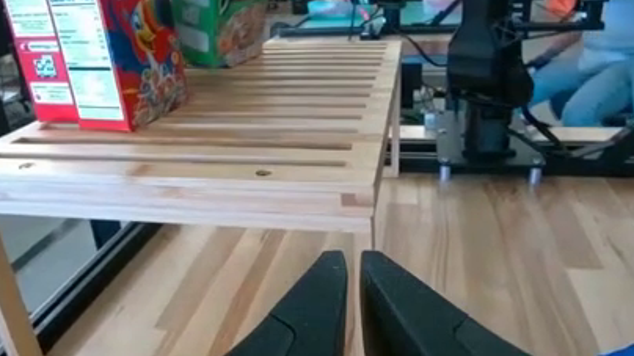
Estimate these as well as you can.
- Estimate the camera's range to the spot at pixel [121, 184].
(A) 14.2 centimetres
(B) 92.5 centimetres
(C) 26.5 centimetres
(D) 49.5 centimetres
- C
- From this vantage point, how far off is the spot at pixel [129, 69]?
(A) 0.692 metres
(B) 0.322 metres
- B
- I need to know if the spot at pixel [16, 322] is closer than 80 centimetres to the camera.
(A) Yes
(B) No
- A
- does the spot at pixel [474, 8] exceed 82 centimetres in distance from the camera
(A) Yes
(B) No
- B
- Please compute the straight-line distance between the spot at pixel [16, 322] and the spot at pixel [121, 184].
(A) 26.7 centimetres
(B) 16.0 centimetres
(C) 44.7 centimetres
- B
